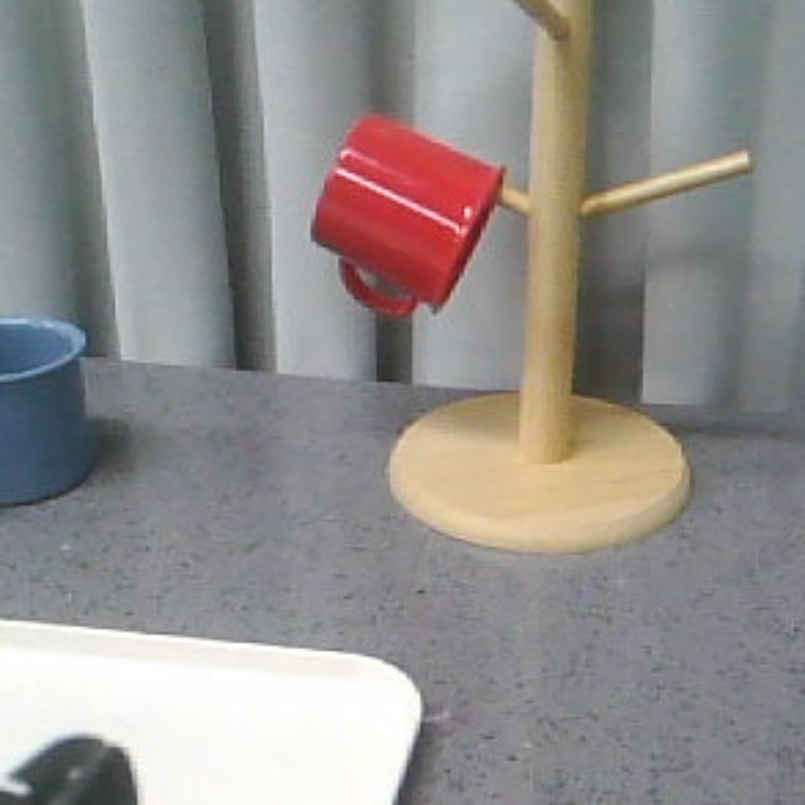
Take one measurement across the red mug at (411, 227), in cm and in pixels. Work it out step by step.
Actual size ~ 7.2 cm
Edges: (322, 187), (470, 253)
Size in the image = sqrt((470 - 322)**2 + (253 - 187)**2) = 162 px
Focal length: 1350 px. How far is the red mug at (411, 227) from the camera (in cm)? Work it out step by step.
Depth = focal length * actual size / size in the image = 1350 * 7.2 / 162 = 60.0 cm
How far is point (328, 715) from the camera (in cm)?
49.7
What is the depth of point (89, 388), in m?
0.74
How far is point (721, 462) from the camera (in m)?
0.70
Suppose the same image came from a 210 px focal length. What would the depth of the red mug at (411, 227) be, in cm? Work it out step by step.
Depth = focal length * actual size / size in the image = 210 * 7.2 / 162 = 9.3 cm
